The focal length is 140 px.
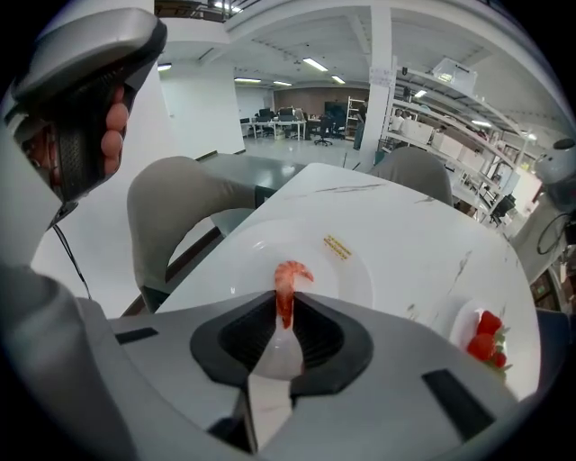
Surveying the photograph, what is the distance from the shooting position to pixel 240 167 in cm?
261.0

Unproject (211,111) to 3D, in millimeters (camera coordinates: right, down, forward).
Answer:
(-1939, -3030, 2588)

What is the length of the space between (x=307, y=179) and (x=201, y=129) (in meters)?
4.020

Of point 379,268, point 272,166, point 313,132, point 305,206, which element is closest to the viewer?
point 379,268

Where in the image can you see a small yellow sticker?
(337, 248)

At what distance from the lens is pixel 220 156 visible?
3.240 metres

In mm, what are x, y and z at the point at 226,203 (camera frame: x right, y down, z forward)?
(-251, -100, 531)

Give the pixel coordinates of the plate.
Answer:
[356,270]

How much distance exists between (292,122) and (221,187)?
5312 mm

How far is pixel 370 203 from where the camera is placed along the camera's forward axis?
0.655ft

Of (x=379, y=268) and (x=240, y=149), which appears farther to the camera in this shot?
(x=240, y=149)

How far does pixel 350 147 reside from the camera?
4271mm

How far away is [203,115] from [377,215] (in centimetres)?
425.7

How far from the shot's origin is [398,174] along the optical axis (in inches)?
17.05

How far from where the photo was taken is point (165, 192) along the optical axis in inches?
13.30

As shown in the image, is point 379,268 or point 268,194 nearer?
point 379,268

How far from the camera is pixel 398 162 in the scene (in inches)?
16.23

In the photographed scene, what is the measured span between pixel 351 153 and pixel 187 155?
4.653 m

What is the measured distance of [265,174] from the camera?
231.6cm

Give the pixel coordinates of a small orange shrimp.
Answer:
(290,280)
